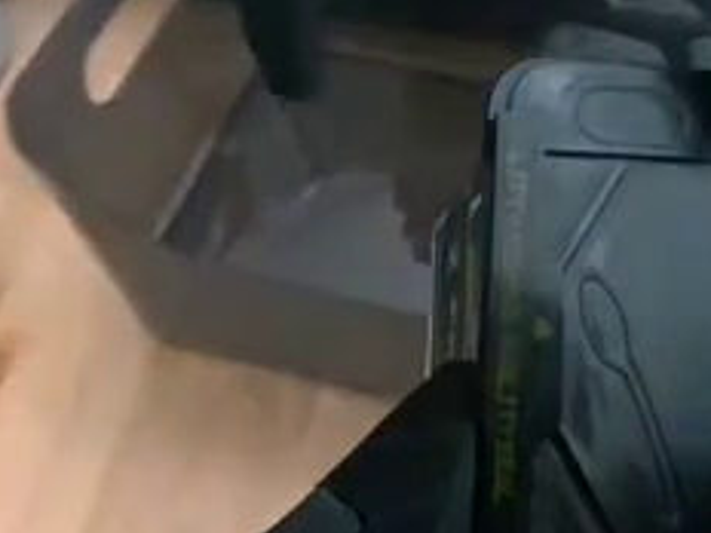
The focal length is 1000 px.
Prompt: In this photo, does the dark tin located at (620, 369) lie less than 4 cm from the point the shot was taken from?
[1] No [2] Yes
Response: 1

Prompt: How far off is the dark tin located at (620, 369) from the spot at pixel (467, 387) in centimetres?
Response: 1.6 cm.

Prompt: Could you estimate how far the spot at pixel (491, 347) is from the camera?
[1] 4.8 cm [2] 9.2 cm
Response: 2

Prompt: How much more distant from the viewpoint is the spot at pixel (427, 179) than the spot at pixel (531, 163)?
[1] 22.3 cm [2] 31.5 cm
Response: 1

